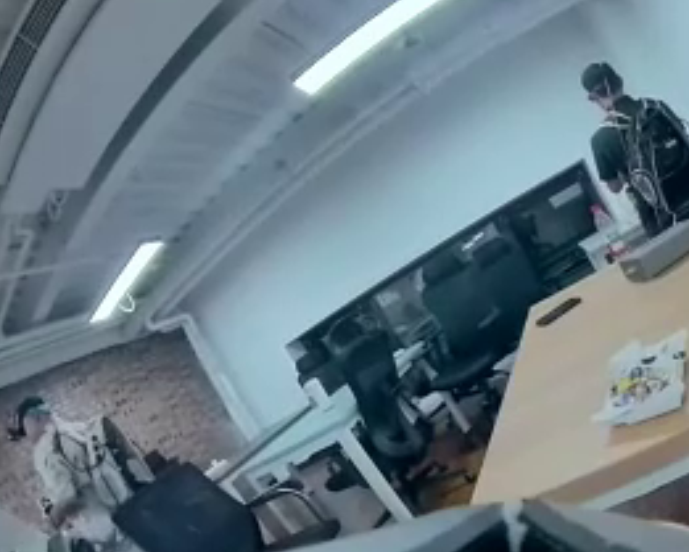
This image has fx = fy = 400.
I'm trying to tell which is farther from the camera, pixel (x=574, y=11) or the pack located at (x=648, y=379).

pixel (x=574, y=11)

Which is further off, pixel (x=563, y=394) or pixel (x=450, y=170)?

pixel (x=450, y=170)

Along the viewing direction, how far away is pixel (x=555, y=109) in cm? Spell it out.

two hundred eighty-nine centimetres

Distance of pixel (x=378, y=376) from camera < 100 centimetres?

no

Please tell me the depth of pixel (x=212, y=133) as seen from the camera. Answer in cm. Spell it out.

three hundred thirty-seven centimetres

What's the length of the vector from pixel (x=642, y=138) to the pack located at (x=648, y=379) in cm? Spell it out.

one hundred fifty-two centimetres

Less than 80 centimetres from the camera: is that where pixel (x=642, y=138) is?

no

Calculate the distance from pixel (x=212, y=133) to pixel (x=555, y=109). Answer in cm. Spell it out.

two hundred eighty centimetres

